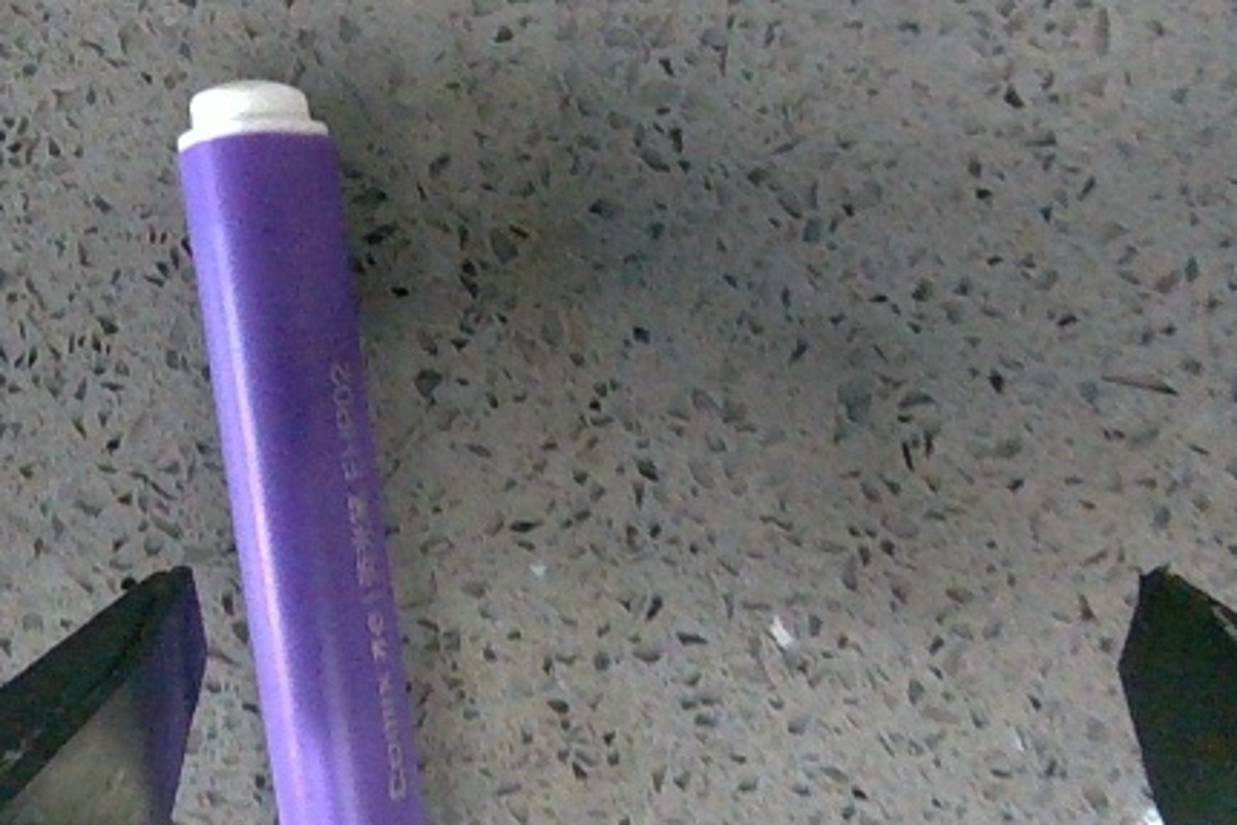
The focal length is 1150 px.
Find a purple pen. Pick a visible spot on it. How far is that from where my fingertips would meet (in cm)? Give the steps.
Where the fingertips would meet: pixel (644, 618), depth ~ 10.2 cm
Purple pen: pixel (260, 171), depth ~ 11.4 cm
Forward = object depth - fingertip depth = 11.4 - 10.2 = 1.2 cm
Right of the fingertips ~ -3.7 cm
Down from the fingertips ~ -4.2 cm
Distance = sqrt(forward**2 + right**2 + down**2) = sqrt(1.2**2 + (-3.7)**2 + (-4.2)**2) = 5.7 cm
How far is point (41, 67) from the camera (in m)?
0.126
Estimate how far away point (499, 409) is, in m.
0.128
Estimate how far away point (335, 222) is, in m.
0.119
